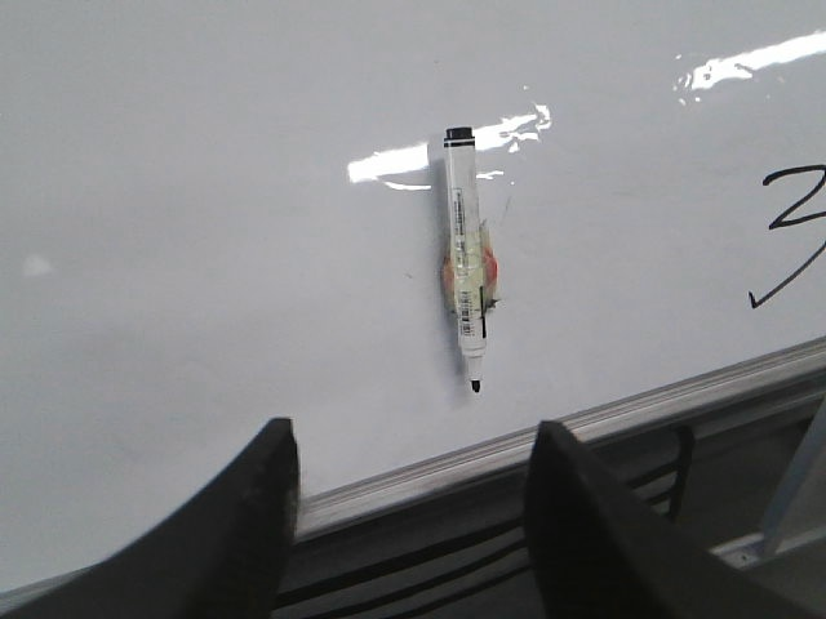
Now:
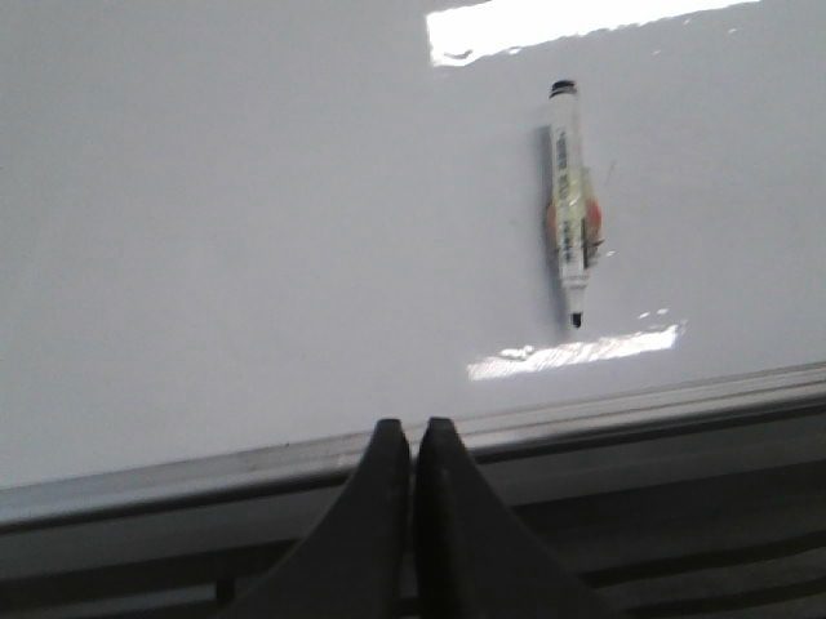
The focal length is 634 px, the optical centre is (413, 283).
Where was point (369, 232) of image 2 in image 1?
[252, 304]
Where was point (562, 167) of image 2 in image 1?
[459, 232]
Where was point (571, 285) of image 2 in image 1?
[470, 355]
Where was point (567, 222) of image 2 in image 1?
[466, 292]
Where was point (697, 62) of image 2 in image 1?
[599, 78]
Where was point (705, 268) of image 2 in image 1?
[594, 308]
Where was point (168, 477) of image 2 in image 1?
hidden
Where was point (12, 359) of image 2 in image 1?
out of view
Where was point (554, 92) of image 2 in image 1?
[451, 142]
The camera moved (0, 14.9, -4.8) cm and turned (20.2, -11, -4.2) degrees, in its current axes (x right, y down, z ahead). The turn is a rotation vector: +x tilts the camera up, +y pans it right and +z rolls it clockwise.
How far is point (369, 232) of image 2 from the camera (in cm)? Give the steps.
Match in image 1: (252, 304)
Lens distortion: small
Corrected for the turn = (252, 304) rotated by (-20.2, 11, 4.2) degrees = (361, 528)
Disparity in y = 528 − 232 = 296 px
Pixels from centre = 528 − 283 = 245 px
Depth = (focal length × move down − pixels from centre × move ahead) / disparity = (634 × 14.9 − 245 × (-4.8)) / 296 = (9446.6 − (-1176)) / 296 = 10622.6 / 296 = 35.9 cm
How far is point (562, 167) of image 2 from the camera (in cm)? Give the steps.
Match in image 1: (459, 232)
Lens distortion: small
Corrected for the turn = (459, 232) rotated by (-20.2, 11, 4.2) degrees = (585, 471)
Disparity in y = 471 − 167 = 304 px
Pixels from centre = 471 − 283 = 188 px
Depth = (focal length × move down − pixels from centre × move ahead) / disparity = (634 × 14.9 − 188 × (-4.8)) / 304 = (9446.6 − (-902.4)) / 304 = 10349 / 304 = 34.0 cm
